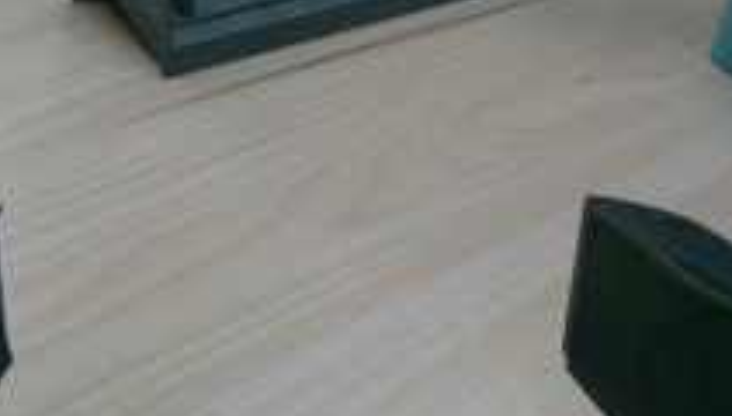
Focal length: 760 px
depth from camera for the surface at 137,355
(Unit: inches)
Approximately 7.3 in.
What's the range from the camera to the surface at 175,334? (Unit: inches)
7.6 in or so.
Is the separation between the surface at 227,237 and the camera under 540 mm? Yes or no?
Yes
